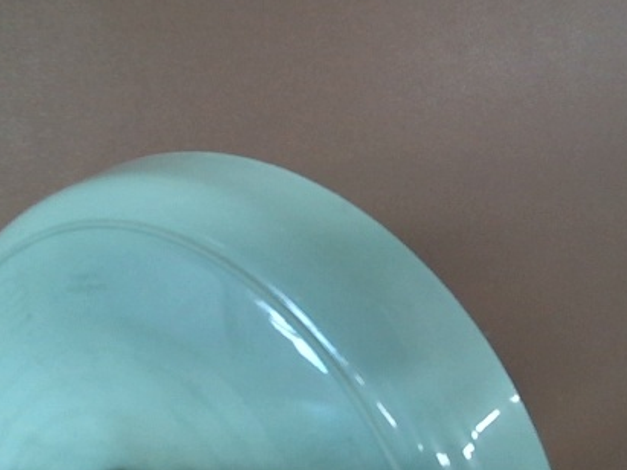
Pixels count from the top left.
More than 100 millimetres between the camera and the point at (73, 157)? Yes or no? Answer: Yes.
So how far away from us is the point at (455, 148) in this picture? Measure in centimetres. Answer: 25.7 centimetres.
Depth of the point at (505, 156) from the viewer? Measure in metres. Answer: 0.267 metres.
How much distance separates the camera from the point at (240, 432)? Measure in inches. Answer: 3.8 inches.
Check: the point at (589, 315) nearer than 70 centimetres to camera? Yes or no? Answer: Yes.
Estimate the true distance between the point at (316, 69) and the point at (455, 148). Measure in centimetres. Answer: 7.2 centimetres.
